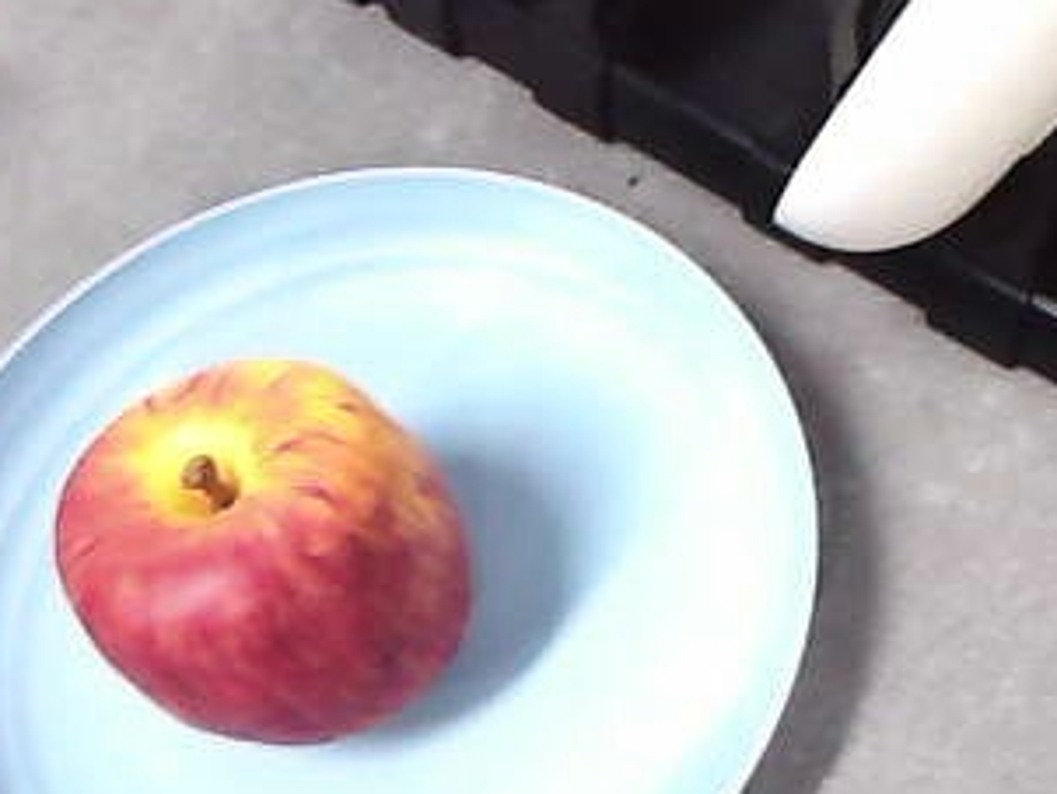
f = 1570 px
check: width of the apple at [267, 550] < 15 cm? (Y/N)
Y
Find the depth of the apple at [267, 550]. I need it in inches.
10.9 in
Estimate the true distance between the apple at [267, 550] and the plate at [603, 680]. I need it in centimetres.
8.1 cm
